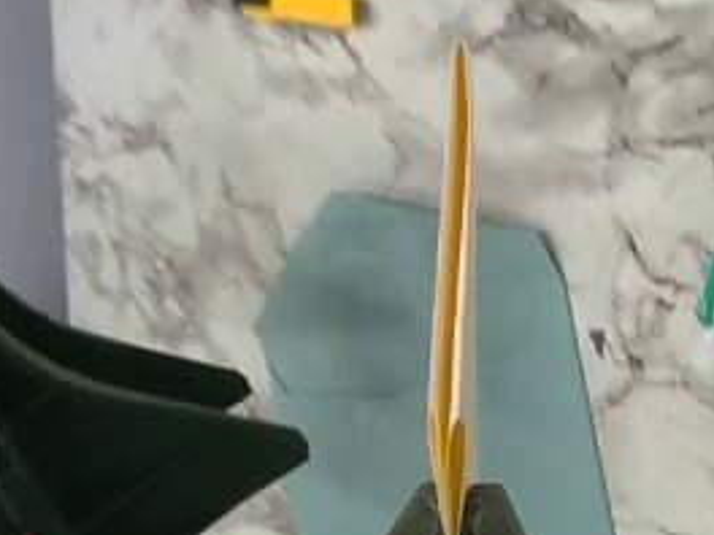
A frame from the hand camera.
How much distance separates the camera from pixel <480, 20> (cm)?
Its depth is about 36.9 cm.
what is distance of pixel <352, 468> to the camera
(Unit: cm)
About 47.1 cm.
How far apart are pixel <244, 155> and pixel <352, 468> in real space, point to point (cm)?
I get 16.2 cm.
